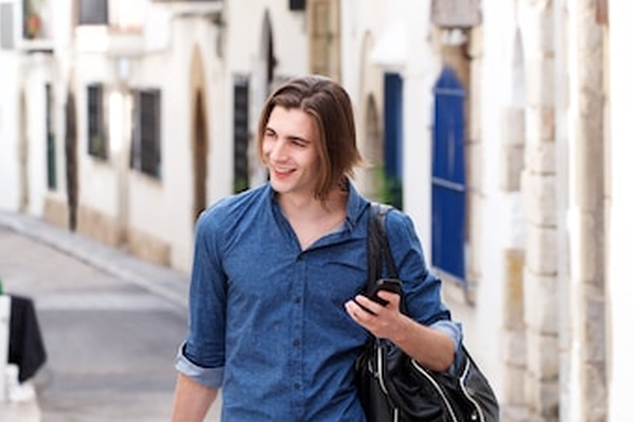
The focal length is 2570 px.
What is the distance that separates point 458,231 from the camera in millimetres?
18529

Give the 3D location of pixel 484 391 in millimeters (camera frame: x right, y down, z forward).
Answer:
(375, 403, 5734)

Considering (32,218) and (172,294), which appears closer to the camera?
(172,294)

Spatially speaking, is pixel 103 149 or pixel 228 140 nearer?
pixel 228 140

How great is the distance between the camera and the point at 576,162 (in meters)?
12.8

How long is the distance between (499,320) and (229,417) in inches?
445

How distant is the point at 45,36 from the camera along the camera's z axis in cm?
4579

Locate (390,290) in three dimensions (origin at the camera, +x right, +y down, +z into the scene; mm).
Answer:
(156, 170, 5470)

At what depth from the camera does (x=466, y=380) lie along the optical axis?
18.7ft

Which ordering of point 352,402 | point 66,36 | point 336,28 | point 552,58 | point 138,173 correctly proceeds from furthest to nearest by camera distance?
point 66,36 → point 138,173 → point 336,28 → point 552,58 → point 352,402

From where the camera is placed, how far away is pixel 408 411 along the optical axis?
5657 millimetres

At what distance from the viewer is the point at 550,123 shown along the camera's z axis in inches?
585

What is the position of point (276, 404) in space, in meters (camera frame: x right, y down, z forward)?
(-0.09, 0.44, 5.77)

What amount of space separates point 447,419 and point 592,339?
709cm

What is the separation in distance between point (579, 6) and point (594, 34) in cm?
21

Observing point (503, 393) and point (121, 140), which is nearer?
point (503, 393)

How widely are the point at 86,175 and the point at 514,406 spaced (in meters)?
26.6

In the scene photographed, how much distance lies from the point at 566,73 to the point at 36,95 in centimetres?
3481

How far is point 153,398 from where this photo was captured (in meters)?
19.2

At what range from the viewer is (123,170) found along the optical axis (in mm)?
39073

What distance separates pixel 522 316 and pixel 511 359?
289 mm

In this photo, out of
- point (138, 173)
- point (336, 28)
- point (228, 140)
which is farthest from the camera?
point (138, 173)

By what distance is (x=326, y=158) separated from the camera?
5746 millimetres
